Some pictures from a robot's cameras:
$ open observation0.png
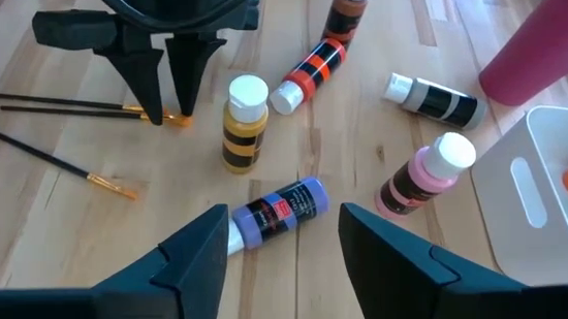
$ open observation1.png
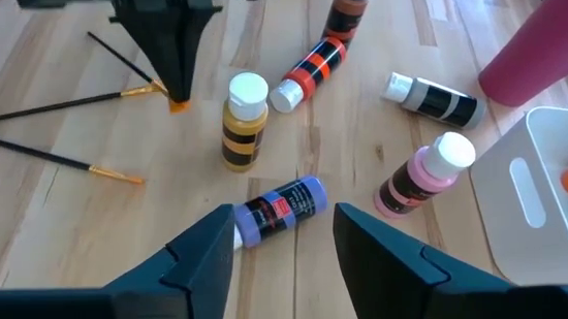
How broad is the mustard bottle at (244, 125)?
Approx. 1.3 in
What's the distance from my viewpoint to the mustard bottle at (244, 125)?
Approx. 9.6 in
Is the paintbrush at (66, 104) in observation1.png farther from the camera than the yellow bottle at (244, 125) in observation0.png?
Yes
